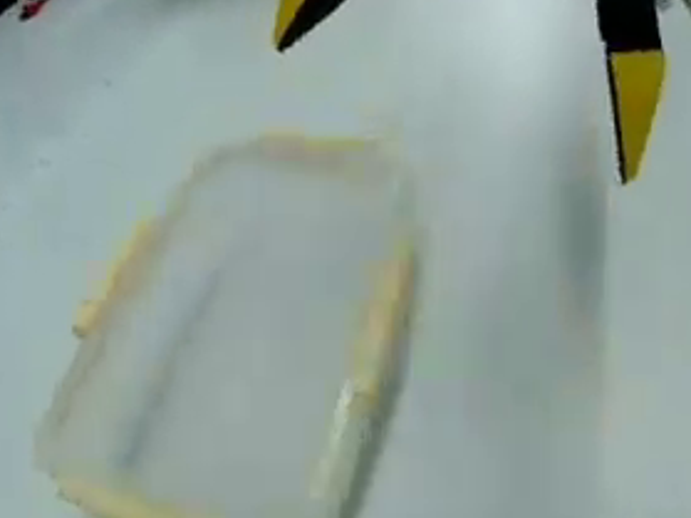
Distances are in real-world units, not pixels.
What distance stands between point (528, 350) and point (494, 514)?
8.1 cm

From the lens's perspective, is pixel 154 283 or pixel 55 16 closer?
pixel 154 283

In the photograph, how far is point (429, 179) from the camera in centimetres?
32.2

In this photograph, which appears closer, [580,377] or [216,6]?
[580,377]

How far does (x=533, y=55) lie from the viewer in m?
0.414

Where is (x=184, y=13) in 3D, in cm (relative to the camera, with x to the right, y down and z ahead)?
(-19.2, -30.4, 57.4)

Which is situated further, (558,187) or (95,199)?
(95,199)

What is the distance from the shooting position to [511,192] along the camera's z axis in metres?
0.308

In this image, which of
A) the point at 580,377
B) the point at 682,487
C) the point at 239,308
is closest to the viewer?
the point at 682,487

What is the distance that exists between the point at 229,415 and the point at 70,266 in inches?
6.49

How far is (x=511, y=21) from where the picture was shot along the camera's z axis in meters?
0.462

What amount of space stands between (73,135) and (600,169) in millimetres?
432

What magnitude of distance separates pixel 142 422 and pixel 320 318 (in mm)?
104

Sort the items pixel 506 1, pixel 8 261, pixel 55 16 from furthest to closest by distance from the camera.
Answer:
1. pixel 55 16
2. pixel 506 1
3. pixel 8 261

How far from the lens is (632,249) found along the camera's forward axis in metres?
0.271

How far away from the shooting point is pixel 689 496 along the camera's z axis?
0.179 m

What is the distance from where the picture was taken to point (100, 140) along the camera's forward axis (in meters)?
0.410

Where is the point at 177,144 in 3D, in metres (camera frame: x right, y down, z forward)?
(-0.128, -0.089, 0.383)

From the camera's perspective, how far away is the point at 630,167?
0.564ft

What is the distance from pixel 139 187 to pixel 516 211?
0.255 meters

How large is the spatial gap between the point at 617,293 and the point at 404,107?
205 millimetres

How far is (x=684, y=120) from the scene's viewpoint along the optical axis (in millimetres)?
345

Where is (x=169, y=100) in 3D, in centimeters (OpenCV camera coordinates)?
(-15.2, -14.2, 43.0)
